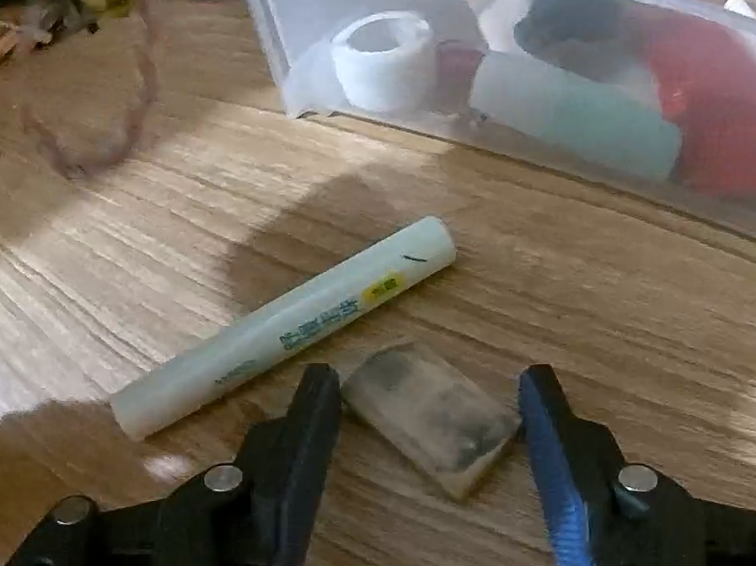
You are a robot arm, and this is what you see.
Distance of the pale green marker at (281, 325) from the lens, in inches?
5.1

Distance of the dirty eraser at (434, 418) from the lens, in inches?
4.7

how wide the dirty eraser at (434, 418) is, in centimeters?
2.4

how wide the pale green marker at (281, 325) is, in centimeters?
1.6

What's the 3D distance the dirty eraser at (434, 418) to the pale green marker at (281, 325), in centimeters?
4.6

